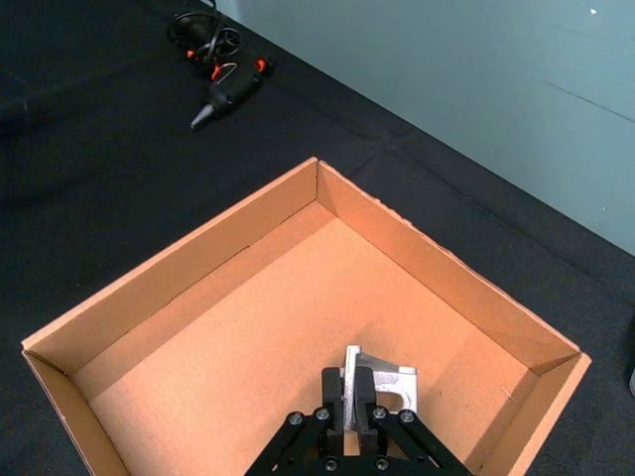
Pick the nearer of the box floor located at [248, 337] and the angle iron located at [388, 384]. Answer: The angle iron
Pick the nearer of point [615, 223] and point [242, 326]. Answer: Point [242, 326]
Pick the nearer of point [238, 77] and point [284, 321]. Answer: Point [284, 321]
